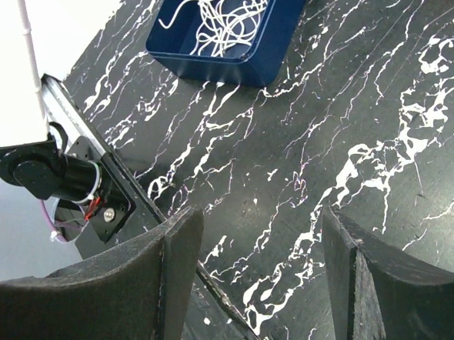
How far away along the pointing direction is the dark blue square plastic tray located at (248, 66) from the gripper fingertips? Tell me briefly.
9.9 inches or so.
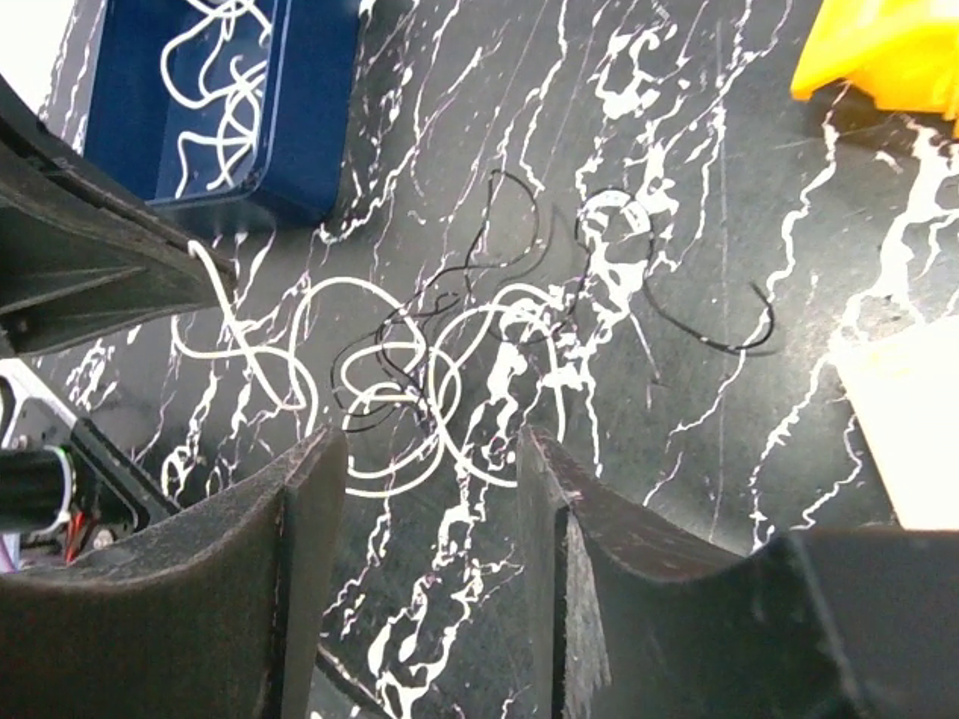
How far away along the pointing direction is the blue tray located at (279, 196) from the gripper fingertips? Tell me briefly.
8.7 inches or so.
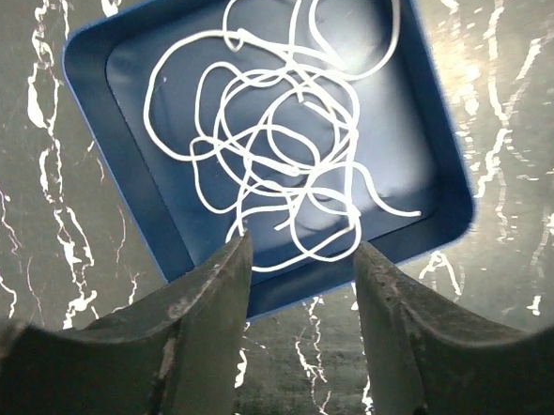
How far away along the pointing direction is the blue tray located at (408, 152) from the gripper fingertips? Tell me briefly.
4.7 inches or so.
